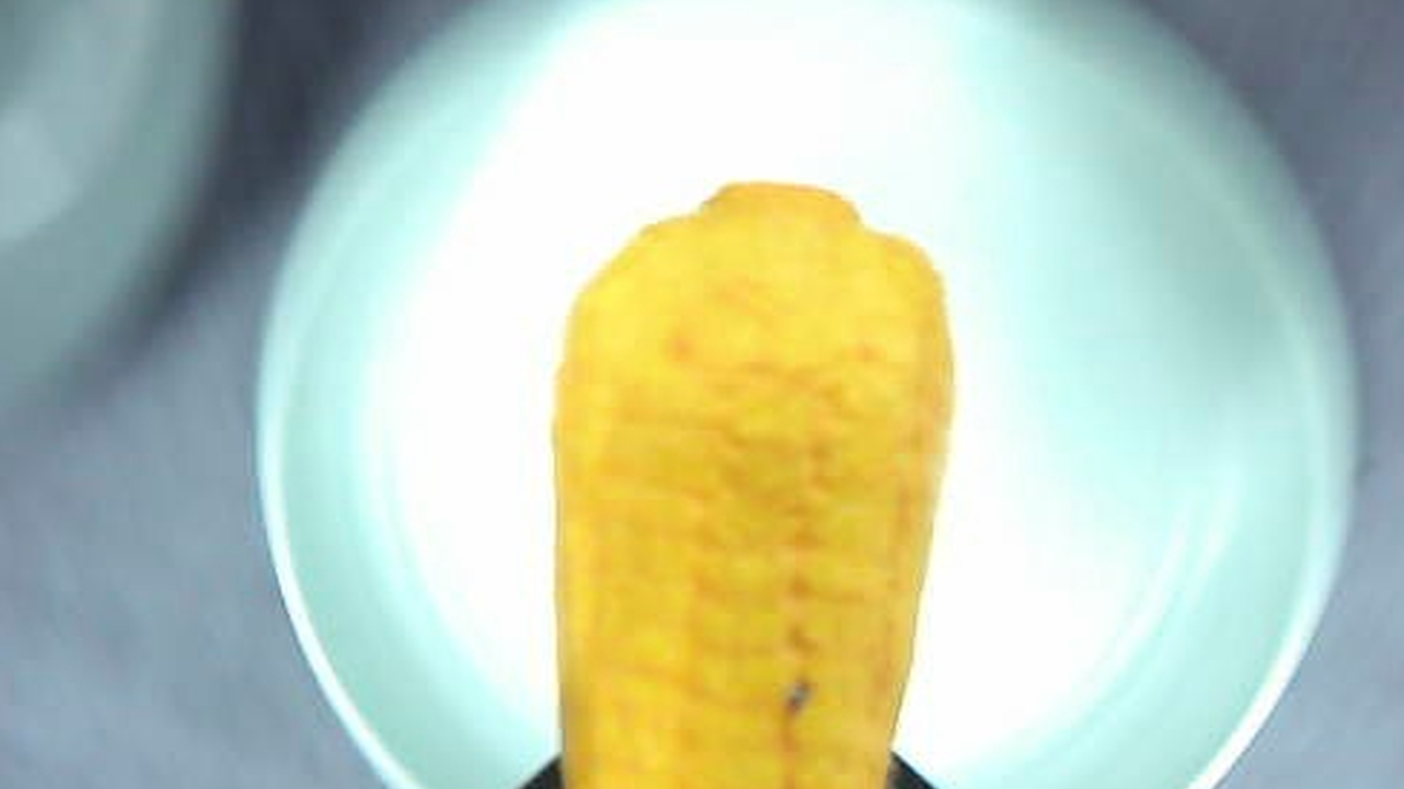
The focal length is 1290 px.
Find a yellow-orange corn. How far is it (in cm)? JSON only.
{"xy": [756, 360], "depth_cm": 10.0}
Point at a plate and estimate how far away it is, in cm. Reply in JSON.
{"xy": [1141, 529], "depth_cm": 26.5}
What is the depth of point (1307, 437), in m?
0.240
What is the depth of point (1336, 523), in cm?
24.2
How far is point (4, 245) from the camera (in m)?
0.267
